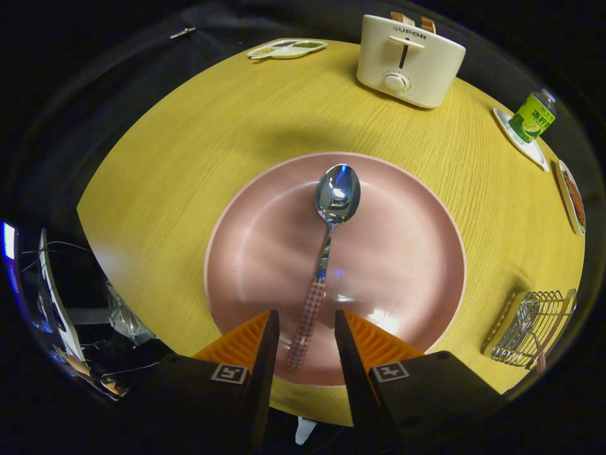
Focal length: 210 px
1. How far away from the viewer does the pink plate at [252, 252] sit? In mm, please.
160
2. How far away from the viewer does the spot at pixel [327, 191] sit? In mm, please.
155
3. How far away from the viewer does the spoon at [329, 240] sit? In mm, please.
157
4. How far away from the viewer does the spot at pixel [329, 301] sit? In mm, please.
146
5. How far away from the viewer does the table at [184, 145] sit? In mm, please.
214
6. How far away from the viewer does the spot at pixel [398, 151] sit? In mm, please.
186
